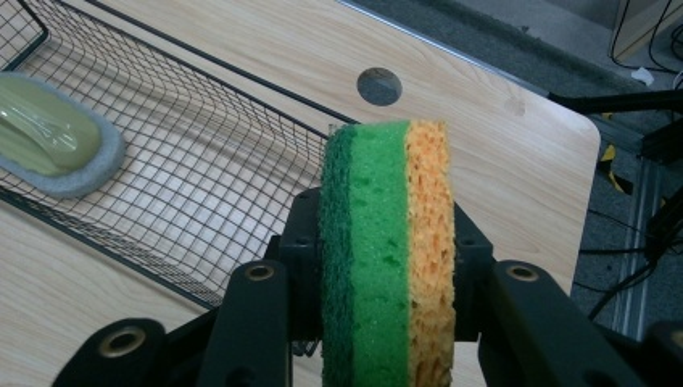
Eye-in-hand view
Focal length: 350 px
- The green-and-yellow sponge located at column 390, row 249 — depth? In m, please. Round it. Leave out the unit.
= 0.07
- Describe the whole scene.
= A black gripper holds a layered green and orange-yellow sponge upright above a light wood-grain table. To the left, a dark wire mesh basket holds an olive-green scrubber with a grey pad. Beyond the table's edge there is a grey floor with black cables.
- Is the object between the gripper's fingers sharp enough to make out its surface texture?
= Yes, its texture is clearly visible
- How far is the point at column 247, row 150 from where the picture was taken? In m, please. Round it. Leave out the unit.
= 0.33
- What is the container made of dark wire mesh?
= A wire basket
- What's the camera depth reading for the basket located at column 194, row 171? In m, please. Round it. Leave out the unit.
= 0.32
